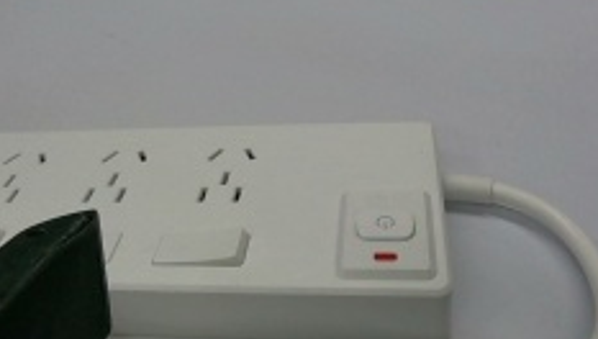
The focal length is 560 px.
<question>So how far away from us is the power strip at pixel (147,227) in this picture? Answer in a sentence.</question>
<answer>The power strip at pixel (147,227) sits about 18.8 centimeters away.</answer>
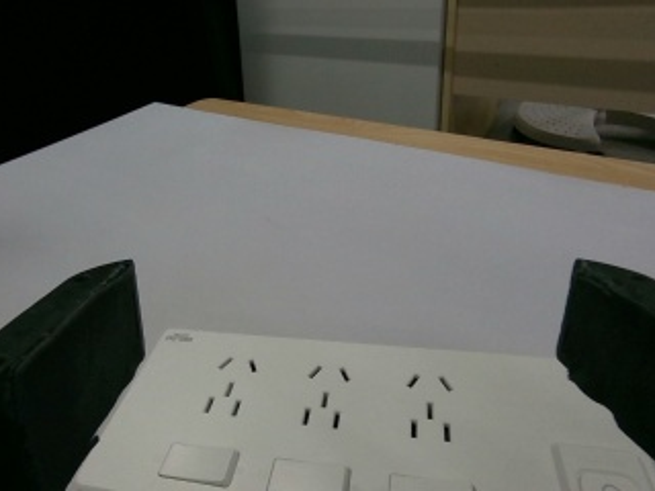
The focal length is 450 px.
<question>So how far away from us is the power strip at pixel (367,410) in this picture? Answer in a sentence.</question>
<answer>The power strip at pixel (367,410) sits about 18.5 centimeters away.</answer>
